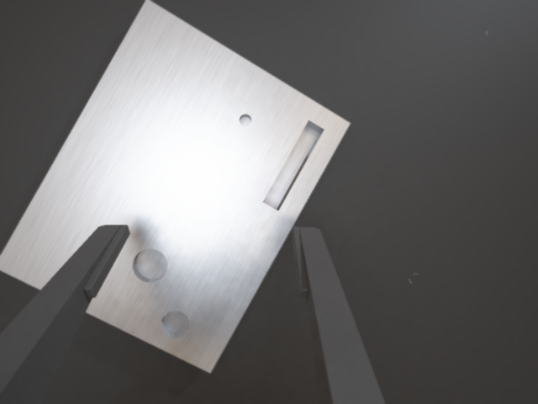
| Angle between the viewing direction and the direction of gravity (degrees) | 6 |
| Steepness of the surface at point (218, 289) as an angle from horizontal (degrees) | 0 |
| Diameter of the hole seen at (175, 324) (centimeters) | 1 |
